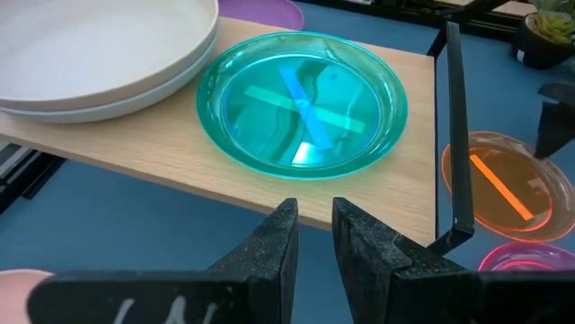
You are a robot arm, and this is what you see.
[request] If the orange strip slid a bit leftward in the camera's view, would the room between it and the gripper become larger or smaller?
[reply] smaller
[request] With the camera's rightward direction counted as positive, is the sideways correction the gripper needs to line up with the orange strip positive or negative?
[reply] positive
